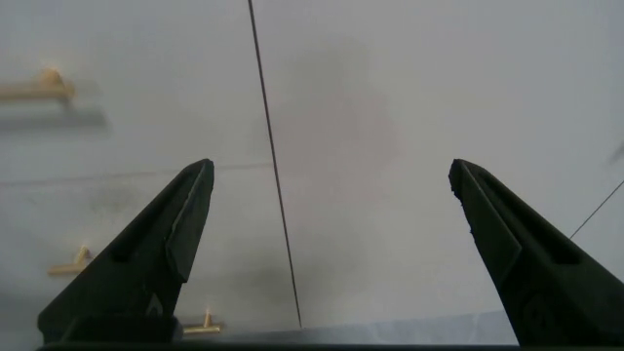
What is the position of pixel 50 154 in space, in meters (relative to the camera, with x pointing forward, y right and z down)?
(0.278, -0.228, -0.017)

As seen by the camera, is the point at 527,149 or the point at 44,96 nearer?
the point at 44,96

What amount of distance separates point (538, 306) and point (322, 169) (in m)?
0.249

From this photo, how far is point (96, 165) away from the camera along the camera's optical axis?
0.292 metres

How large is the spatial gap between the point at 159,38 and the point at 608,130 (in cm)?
41.8

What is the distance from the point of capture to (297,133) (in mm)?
284

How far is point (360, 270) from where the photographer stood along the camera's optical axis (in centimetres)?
49.5

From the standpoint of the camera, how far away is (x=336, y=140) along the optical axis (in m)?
0.294

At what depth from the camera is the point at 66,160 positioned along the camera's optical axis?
285 millimetres

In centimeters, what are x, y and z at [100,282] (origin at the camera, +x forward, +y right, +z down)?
(7.2, -4.7, 2.5)

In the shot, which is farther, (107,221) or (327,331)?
(327,331)

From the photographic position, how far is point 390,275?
0.516 metres

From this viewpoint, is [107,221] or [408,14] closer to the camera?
[408,14]

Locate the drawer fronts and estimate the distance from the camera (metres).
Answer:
[391,127], 0.287 metres

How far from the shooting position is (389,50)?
0.233 metres

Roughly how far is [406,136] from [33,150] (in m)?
0.330

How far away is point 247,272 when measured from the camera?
1.544 feet

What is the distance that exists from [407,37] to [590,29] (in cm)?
14.2
